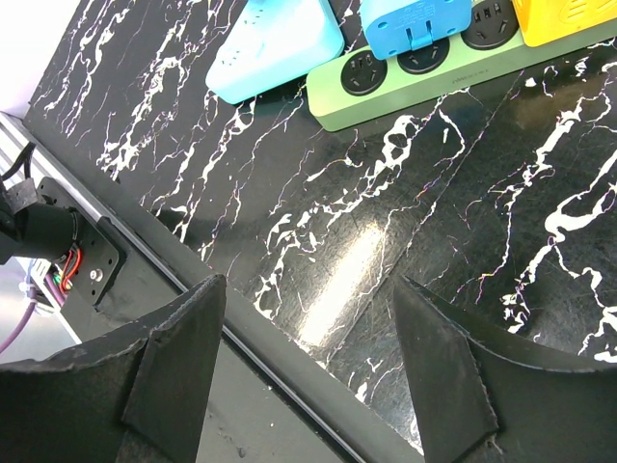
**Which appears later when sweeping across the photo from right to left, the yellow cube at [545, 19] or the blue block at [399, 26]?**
The blue block.

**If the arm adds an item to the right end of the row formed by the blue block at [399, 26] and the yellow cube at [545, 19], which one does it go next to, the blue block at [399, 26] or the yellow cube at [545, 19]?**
The yellow cube.

